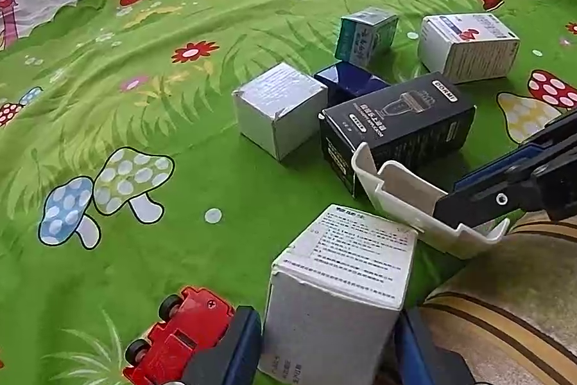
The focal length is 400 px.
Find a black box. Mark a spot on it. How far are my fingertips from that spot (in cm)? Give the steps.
Where the fingertips would meet: at (325, 315), depth ~ 13.1 cm
Black box: at (420, 120), depth ~ 20.6 cm
Ahead = object depth - fingertip depth = 20.6 - 13.1 = 7.5 cm
Right of the fingertips ~ 5.1 cm
Down from the fingertips ~ -8.4 cm
Straight-line distance = sqrt(ahead**2 + right**2 + down**2) = sqrt(7.5**2 + 5.1**2 + (-8.4)**2) = 12.4 cm
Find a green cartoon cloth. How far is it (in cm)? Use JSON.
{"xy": [49, 164], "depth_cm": 24.2}
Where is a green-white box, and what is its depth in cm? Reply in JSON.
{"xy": [366, 33], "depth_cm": 24.3}
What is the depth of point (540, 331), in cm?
11.9
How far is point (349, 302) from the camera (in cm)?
10.6
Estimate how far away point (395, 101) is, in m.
0.214
